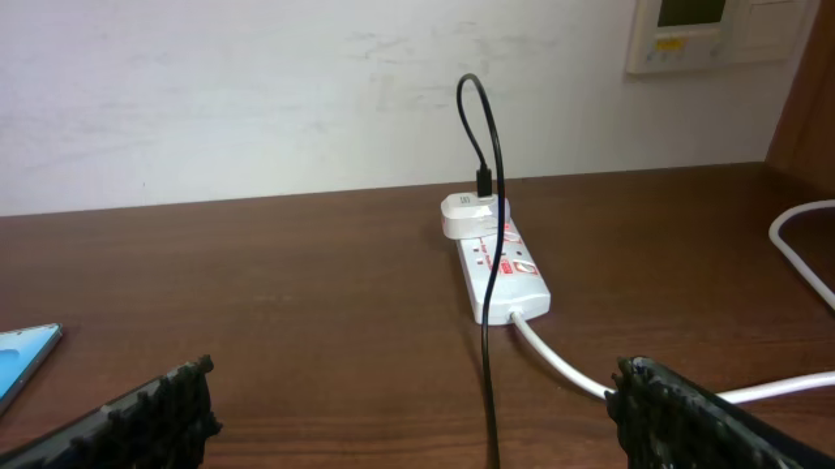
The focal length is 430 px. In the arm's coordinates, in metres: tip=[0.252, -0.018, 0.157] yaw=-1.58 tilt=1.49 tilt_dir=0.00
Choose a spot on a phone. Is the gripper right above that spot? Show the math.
Phone: pixel (28, 344)
Where the gripper would land: below the picture
Offset right in the picture ≈ -0.342 m
Offset up in the picture ≈ 0.196 m
Picture right, in the arm's axes = (cos(yaw), sin(yaw)) = (cos(-1.58), sin(-1.58)) = (-0.009, -1.000)
Picture up, in the arm's axes = (-sin(yaw), cos(yaw)) = (1.000, -0.009)
Move = offset right × picture right + offset up × picture up = -0.342 × (-0.009, -1.000) + 0.196 × (1.000, -0.009) = (0.199, 0.340) m
New position = tip + move = (0.252, -0.018) + (0.199, 0.340) = (0.451, 0.322) m
Length of the move = √(0.199² + 0.340²) = 0.394 m
Lined up (within 0.02 m)? 0.394 ≥ 0.02, so no
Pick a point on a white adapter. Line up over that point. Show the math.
White adapter: pixel (471, 210)
Where the gripper would land: below the picture
Offset right in the picture ≈ 0.046 m
Offset up in the picture ≈ 0.314 m
Picture right, in the arm's axes = (cos(yaw), sin(yaw)) = (cos(-1.58), sin(-1.58)) = (-0.009, -1.000)
Picture up, in the arm's axes = (-sin(yaw), cos(yaw)) = (1.000, -0.009)
Move = offset right × picture right + offset up × picture up = 0.046 × (-0.009, -1.000) + 0.314 × (1.000, -0.009) = (0.314, -0.049) m
New position = tip + move = (0.252, -0.018) + (0.314, -0.049) = (0.566, -0.067) m
Length of the move = √(0.314² + (-0.049)²) = 0.318 m
Lined up already (within 0.02 m)? 0.318 ≥ 0.02, so no
